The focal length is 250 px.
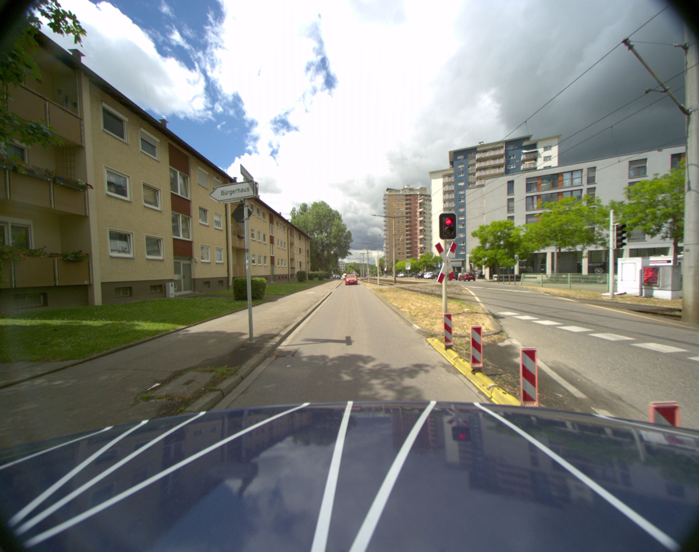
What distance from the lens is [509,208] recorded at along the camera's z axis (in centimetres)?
3882

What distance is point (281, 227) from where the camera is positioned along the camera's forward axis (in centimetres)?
3677

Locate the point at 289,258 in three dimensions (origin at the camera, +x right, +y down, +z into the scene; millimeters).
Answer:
(-10226, -3425, 40671)

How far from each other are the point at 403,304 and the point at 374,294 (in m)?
6.20

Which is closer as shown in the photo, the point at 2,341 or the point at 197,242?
the point at 2,341

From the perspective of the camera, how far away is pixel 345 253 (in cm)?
7245

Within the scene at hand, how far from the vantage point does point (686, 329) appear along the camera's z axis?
6172mm

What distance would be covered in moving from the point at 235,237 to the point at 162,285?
9188 mm

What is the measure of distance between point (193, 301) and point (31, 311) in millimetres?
5497

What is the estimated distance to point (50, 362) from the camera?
4404 mm

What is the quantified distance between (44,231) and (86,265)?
1.82m

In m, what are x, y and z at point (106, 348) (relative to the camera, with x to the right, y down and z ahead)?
(-5.26, 1.49, 5.28)

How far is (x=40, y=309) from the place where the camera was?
860 centimetres

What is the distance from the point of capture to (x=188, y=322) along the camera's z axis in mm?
7747

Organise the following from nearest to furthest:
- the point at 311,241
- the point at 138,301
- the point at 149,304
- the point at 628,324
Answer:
the point at 628,324 → the point at 149,304 → the point at 138,301 → the point at 311,241

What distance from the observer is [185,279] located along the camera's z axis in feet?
52.7

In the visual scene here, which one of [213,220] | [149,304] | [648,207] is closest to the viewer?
[149,304]

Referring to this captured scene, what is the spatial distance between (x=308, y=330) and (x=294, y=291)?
13.6m

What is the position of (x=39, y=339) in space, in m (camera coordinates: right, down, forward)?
(-7.05, 1.37, 5.56)

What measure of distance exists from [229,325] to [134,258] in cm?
849

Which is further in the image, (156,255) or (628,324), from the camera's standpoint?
(156,255)

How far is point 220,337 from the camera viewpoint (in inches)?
250
